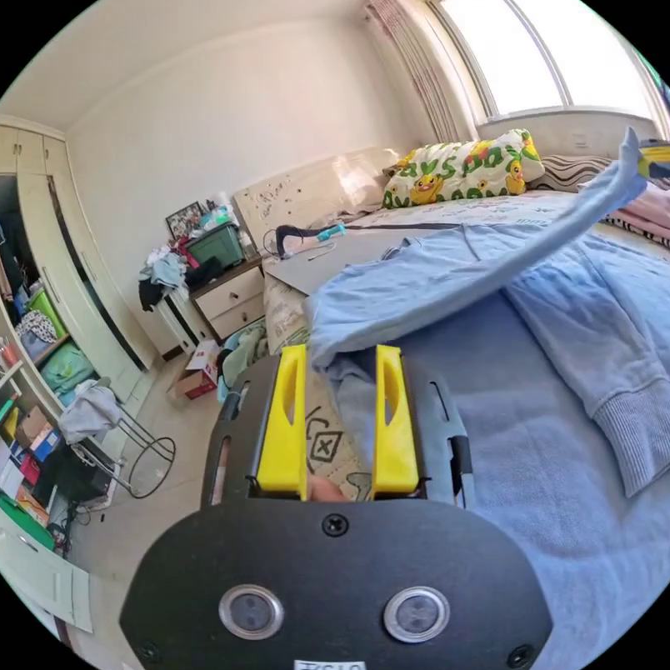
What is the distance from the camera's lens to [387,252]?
0.606m

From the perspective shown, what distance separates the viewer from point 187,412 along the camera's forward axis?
1410 mm

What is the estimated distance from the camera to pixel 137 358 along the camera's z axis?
74.88 inches

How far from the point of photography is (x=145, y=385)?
1917 mm

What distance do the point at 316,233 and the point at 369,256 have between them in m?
1.247

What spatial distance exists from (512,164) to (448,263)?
1325 mm

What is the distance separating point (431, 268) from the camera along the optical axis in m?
0.444

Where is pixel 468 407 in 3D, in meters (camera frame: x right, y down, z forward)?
(0.109, 0.058, 0.166)

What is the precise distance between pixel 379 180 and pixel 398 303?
2613mm

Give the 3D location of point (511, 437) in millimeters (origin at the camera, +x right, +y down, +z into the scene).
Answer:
(127, 73, 130)

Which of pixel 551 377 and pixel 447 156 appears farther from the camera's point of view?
pixel 447 156

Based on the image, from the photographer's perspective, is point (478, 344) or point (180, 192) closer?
point (478, 344)

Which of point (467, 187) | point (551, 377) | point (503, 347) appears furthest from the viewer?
point (467, 187)

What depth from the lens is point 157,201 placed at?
5.848 feet

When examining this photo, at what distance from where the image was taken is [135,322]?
2064mm

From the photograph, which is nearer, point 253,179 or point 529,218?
point 529,218

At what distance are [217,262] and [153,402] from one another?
4.591 feet

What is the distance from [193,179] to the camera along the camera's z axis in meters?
1.827

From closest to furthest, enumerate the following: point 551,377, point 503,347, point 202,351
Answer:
point 551,377
point 503,347
point 202,351

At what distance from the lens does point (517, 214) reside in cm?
64.3

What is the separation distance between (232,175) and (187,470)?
99.93 inches

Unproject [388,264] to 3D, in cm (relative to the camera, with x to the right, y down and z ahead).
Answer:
(13.3, -17.5, 55.7)

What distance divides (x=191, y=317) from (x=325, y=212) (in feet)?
5.457
